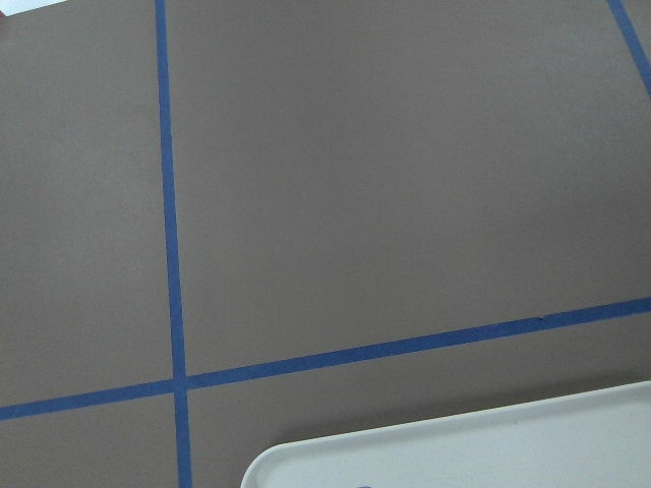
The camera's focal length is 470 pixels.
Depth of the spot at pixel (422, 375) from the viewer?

332 mm

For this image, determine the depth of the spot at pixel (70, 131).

434 mm

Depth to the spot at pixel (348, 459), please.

321 mm

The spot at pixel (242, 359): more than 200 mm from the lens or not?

yes

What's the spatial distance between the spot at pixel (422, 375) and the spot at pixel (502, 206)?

141 mm

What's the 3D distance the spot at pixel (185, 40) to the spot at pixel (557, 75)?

333 mm

